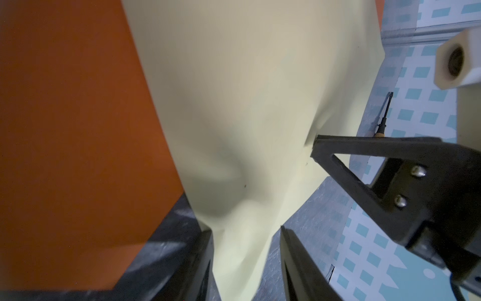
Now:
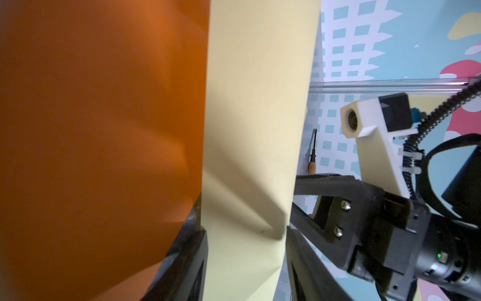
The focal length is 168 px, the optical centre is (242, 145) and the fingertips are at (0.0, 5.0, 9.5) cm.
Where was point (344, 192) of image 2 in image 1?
[419, 154]
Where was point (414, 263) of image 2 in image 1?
out of view
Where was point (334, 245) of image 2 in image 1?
[392, 215]
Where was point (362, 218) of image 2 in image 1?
[442, 189]
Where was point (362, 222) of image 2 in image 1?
[440, 194]
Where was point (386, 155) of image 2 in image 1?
out of view
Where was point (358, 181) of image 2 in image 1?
[446, 143]
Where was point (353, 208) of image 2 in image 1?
[429, 175]
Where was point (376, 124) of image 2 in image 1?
out of view
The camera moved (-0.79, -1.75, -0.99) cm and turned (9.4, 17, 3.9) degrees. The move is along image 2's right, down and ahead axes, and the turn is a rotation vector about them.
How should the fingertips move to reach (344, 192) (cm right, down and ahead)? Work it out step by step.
In image 1: (419, 154)
Lens distortion: small, but non-square pixels can throw off triangulation
Depth by eye ~ 13.6 cm
Right of the camera ~ 8.2 cm
Down from the camera ~ 3.5 cm
Offset = (right, down, depth) - fingertips = (8.2, 3.5, 13.6) - (0.0, 5.0, 9.5) = (8.2, -1.5, 4.1) cm
Between the fingers? no
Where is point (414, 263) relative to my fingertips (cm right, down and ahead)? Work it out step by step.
In image 1: out of view, so can't triangulate
Depth by eye ~ 11.9 cm
Right of the camera ~ 12.2 cm
Down from the camera ~ 7.8 cm
Offset = (right, down, depth) - fingertips = (12.2, 7.8, 11.9) - (0.0, 5.0, 9.5) = (12.2, 2.8, 2.4) cm
Between the fingers? no
